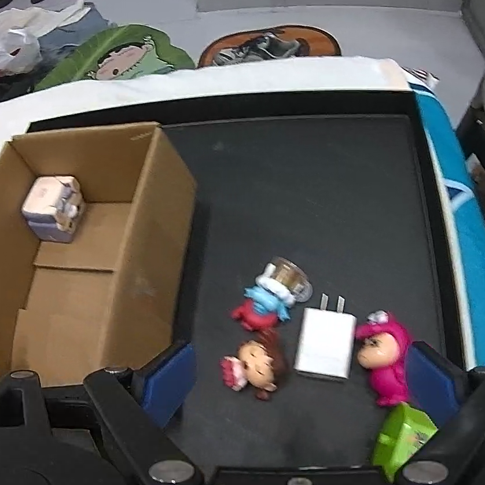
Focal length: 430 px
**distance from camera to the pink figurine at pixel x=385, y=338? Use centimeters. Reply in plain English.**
The distance between the lens and the pink figurine at pixel x=385, y=338 is 29.2 cm.

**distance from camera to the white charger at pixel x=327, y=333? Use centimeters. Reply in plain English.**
The distance between the lens and the white charger at pixel x=327, y=333 is 30.9 cm.

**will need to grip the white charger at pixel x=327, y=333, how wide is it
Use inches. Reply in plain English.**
The white charger at pixel x=327, y=333 has a width of 1.5 in.

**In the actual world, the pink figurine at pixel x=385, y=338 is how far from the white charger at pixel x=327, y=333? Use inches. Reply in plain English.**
The Euclidean distance from the pink figurine at pixel x=385, y=338 to the white charger at pixel x=327, y=333 measures 1.7 in.

